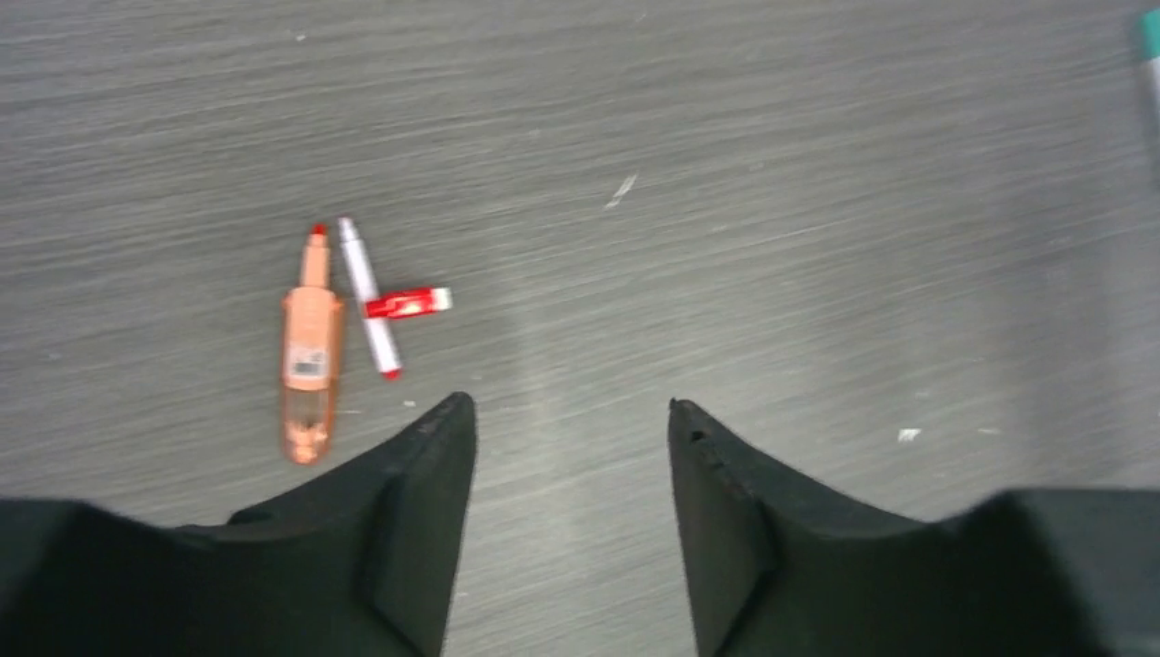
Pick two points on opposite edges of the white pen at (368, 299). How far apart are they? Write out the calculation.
Actual size ≈ 8.3 cm
Edges: (342, 217), (393, 378)
Apparent size = √((393 - 342)² + (378 - 217)²) = 169 px
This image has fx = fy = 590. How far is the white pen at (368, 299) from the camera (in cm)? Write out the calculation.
Depth = focal length × actual size / apparent size = 590 × 8.3 / 169 = 29.0 cm
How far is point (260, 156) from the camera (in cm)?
28.2
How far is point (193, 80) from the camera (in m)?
0.27
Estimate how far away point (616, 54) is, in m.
0.32
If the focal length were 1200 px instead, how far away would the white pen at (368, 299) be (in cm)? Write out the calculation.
Depth = focal length × actual size / apparent size = 1200 × 8.3 / 169 = 58.9 cm
